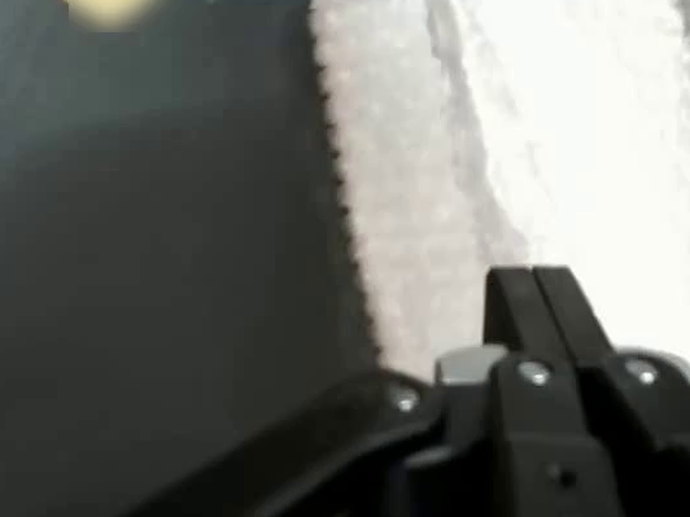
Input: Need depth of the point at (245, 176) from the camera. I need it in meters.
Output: About 0.336 m.
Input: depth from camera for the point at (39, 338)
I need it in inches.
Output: About 11.6 in.
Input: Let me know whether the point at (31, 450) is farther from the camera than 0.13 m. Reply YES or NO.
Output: YES.
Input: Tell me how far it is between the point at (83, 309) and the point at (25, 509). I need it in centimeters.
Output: About 6.3 cm.
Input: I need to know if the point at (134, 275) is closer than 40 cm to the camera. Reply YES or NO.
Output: YES.
